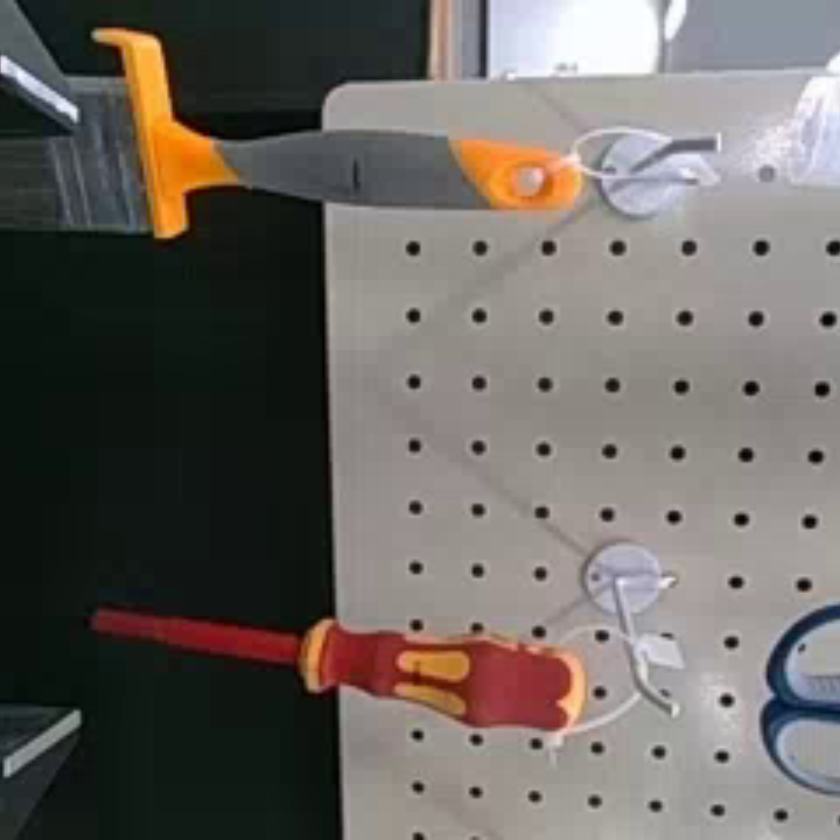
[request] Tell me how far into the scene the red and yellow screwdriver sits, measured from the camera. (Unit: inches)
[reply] 10.2 in.
